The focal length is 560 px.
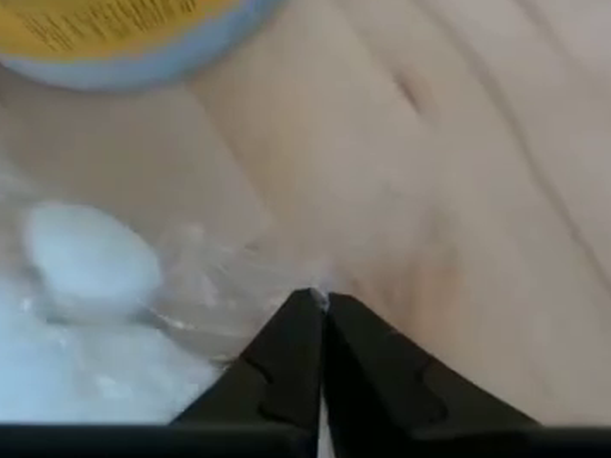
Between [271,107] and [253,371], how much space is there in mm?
85

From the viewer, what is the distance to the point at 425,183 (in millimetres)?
135

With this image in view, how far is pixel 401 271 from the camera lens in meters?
0.133

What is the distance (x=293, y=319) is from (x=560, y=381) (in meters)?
0.071

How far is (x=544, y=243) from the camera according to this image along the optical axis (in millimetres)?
131

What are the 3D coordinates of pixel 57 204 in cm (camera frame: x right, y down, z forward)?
(-6.4, -0.6, 13.9)

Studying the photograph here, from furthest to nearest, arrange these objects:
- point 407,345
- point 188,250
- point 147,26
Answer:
point 188,250 > point 147,26 > point 407,345

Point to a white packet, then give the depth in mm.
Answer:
[76, 324], 121 mm

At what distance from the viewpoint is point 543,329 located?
129 mm

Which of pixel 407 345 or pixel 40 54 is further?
pixel 40 54

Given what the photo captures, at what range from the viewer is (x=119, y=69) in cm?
13.0

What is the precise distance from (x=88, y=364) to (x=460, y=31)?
11.7 cm

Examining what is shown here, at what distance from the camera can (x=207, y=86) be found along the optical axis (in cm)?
14.2

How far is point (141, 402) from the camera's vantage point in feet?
0.383

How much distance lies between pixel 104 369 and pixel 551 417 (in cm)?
9.8

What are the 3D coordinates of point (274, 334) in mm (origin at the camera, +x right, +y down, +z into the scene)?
(-5, 16, 83)

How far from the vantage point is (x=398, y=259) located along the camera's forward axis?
0.436ft

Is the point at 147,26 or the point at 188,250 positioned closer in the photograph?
the point at 147,26
